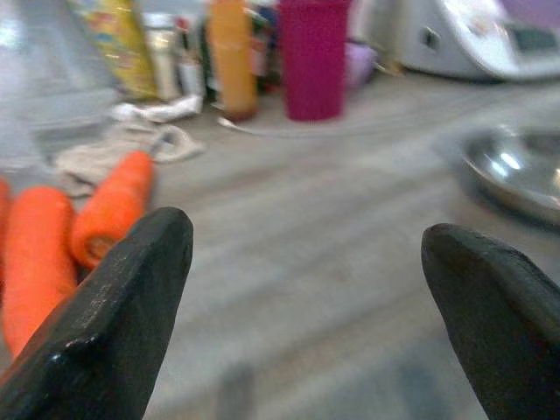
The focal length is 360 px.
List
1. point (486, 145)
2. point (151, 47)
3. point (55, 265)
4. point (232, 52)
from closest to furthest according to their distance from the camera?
point (55, 265) < point (486, 145) < point (232, 52) < point (151, 47)

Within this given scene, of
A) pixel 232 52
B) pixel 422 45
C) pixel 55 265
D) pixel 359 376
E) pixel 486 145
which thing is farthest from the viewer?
pixel 422 45

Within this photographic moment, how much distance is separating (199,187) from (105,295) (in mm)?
275

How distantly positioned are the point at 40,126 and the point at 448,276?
1.341 ft

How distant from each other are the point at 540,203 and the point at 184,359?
0.237 m

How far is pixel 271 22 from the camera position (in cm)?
60.4

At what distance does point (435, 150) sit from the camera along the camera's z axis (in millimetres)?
369

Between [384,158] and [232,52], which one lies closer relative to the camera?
[384,158]

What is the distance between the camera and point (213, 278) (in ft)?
0.723

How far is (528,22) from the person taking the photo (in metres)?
0.581

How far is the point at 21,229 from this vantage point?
214 mm

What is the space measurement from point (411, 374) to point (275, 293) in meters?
0.083

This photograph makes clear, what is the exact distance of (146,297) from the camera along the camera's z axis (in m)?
0.068

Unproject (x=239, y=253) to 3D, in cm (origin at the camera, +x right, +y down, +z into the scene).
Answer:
(-2.9, 3.0, 24.1)

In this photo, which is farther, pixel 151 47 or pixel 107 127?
pixel 151 47

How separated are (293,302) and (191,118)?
0.382 m

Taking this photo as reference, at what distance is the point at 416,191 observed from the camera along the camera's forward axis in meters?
0.299

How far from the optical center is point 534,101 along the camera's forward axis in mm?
504

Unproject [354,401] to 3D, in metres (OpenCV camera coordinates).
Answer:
(0.031, 0.082, 0.150)

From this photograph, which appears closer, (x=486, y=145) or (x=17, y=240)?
(x=17, y=240)

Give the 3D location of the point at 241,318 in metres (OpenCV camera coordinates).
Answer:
(-0.022, 0.059, 0.192)

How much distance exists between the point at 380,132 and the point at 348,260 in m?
0.245

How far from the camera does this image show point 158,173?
1.180ft
